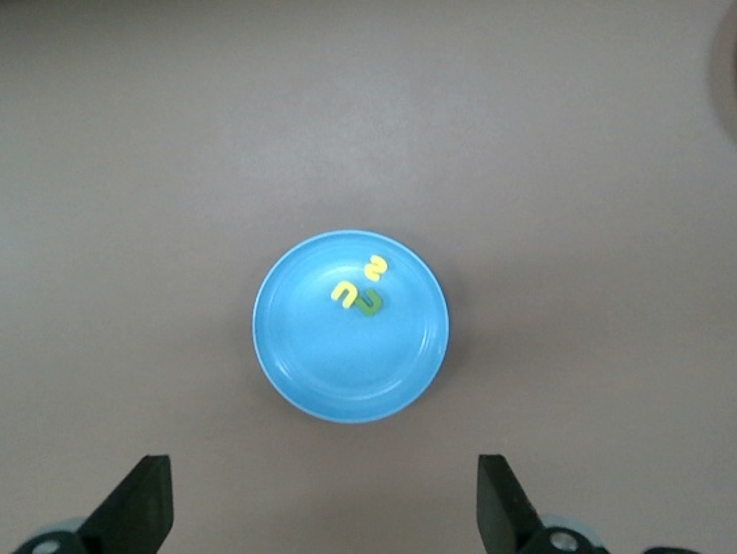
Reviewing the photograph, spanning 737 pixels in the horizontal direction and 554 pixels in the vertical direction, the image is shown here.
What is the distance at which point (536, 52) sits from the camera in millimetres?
511

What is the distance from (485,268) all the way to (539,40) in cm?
23.2

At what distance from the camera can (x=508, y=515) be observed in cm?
11.9

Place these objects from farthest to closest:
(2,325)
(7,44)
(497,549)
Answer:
(2,325)
(7,44)
(497,549)

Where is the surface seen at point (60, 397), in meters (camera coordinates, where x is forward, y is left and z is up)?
(0.554, 0.333, -0.131)

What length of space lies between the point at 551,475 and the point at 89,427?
50.7cm

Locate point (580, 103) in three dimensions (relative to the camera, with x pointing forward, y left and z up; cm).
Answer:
(51.8, -21.2, 17.3)

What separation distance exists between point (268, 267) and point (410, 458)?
0.256 metres

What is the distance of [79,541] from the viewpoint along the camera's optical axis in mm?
107

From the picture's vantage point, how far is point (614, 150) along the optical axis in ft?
1.722

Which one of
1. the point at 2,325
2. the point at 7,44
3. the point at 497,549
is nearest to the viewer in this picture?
the point at 497,549

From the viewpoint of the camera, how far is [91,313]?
54.2cm

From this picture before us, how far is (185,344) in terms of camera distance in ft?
1.797

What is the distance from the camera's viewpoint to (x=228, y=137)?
0.520m

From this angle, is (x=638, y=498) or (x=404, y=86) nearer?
(x=404, y=86)

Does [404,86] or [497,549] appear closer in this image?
[497,549]

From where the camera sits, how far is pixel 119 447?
562 mm

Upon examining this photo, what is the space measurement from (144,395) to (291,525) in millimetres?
216

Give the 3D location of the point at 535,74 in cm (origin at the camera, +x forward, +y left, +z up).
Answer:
(51.4, -16.6, 20.1)

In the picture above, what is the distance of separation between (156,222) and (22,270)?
15.4 cm

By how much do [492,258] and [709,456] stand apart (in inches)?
12.79

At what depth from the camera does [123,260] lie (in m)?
0.535
